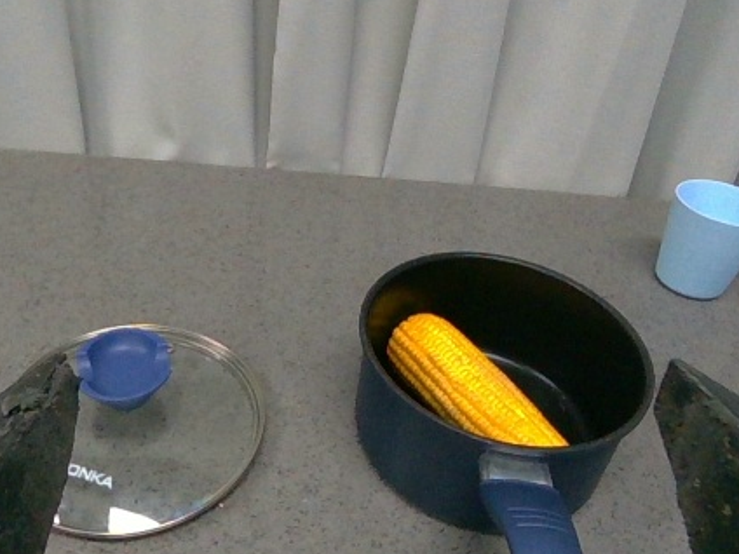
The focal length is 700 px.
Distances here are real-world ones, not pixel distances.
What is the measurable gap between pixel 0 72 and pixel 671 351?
2.180ft

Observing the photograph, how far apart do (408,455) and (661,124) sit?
21.36 inches

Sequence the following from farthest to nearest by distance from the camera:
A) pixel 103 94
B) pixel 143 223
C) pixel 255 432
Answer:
pixel 103 94, pixel 143 223, pixel 255 432

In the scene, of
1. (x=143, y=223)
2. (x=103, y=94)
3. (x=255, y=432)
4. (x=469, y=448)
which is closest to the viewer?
(x=469, y=448)

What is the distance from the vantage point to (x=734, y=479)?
89mm

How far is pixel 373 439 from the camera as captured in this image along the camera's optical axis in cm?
40.4

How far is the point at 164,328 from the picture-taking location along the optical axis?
0.50m

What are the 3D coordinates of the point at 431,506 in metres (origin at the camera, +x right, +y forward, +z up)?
(0.033, 0.391, -0.126)

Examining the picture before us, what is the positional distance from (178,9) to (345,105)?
0.19 meters

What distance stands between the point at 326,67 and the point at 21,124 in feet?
1.08

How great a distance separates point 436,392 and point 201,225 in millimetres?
307

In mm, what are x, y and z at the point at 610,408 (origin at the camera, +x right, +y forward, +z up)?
(143, 433, -78)

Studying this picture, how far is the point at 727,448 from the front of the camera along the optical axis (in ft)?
0.29

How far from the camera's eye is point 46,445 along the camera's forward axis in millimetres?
84

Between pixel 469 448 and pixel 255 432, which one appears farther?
pixel 255 432

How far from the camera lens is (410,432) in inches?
14.31

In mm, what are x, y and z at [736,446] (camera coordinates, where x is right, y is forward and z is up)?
(43, 88, -20)

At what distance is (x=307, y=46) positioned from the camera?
64.1cm

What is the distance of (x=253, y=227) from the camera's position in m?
0.64

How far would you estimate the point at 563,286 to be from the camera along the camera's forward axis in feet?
1.52

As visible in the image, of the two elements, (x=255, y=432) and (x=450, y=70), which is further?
(x=450, y=70)

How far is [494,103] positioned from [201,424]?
0.45 metres

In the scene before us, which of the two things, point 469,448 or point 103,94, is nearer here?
point 469,448
